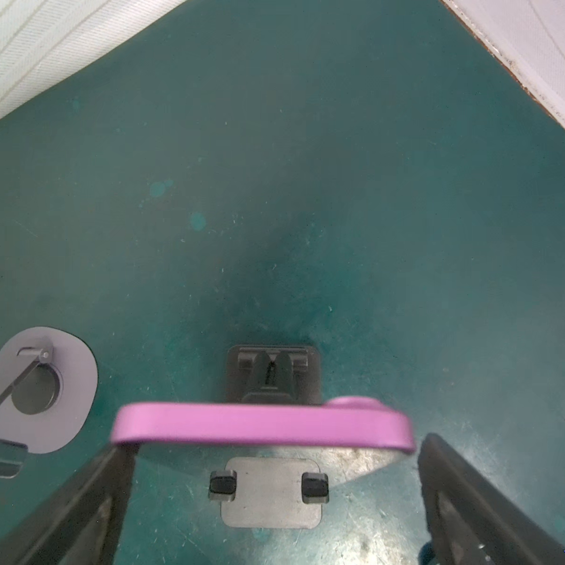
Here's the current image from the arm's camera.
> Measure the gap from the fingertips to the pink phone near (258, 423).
0.034 m
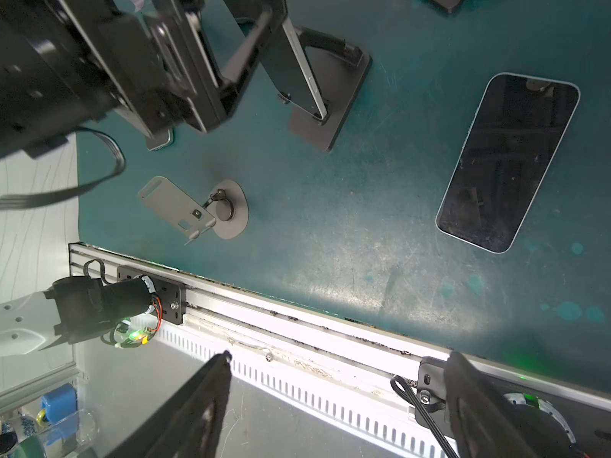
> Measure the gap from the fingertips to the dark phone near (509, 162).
0.237 m
